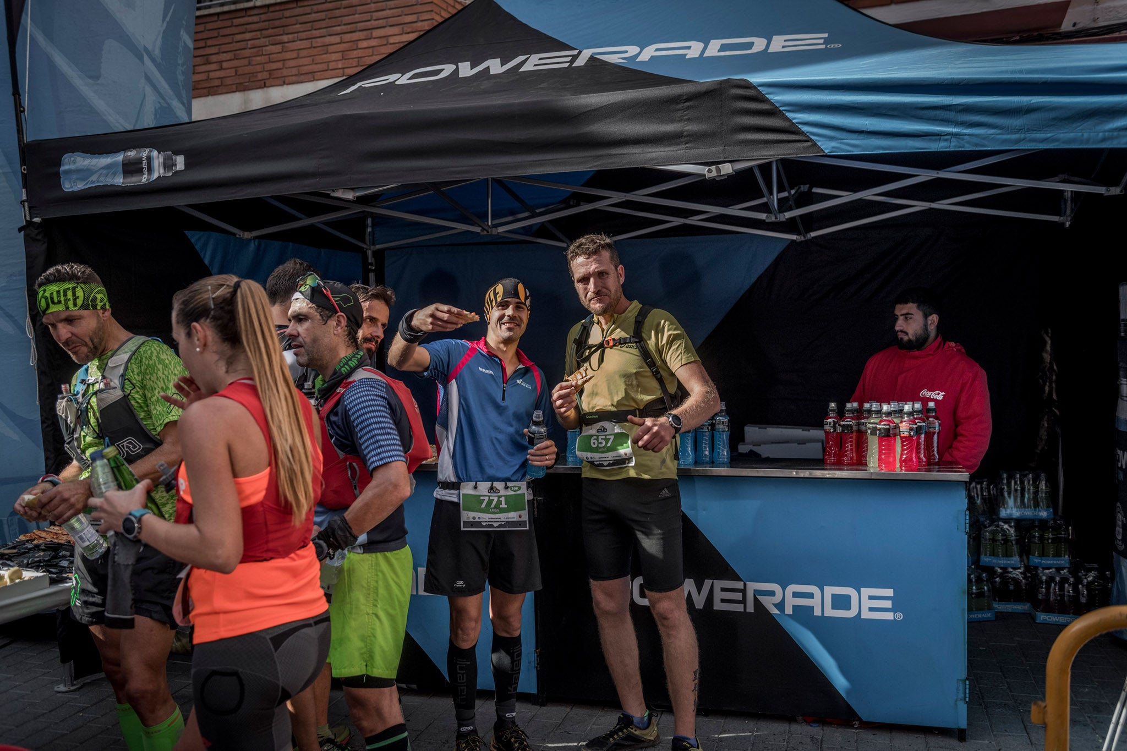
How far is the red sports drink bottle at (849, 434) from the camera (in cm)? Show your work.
Edge pixels: (847, 402), (847, 465)
Actual size ≈ 32.9 cm
Apparent size = 465 - 402 = 63 px
Focal length ≈ 840 px
Distance from the camera = focal length · actual size / apparent size = 840 · 32.9 / 63 = 438.7 cm
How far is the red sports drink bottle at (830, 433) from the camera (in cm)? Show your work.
Edge pixels: (831, 402), (832, 465)
Actual size ≈ 33.5 cm
Apparent size = √((832 - 831)² + (465 - 402)²) = 63 px
Distance from the camera = focal length · actual size / apparent size = 840 · 33.5 / 63 = 446.7 cm
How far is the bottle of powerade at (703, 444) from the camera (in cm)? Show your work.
Edge pixels: (704, 422), (703, 466)
Actual size ≈ 22.6 cm
Apparent size = √((704 - 703)² + (466 - 422)²) = 44 px
Distance from the camera = focal length · actual size / apparent size = 840 · 22.6 / 44 = 431.5 cm
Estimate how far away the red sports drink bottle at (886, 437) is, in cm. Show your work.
Edge pixels: (887, 403), (888, 471)
Actual size ≈ 31.4 cm
Apparent size = √((888 - 887)² + (471 - 403)²) = 68 px
Distance from the camera = focal length · actual size / apparent size = 840 · 31.4 / 68 = 387.9 cm
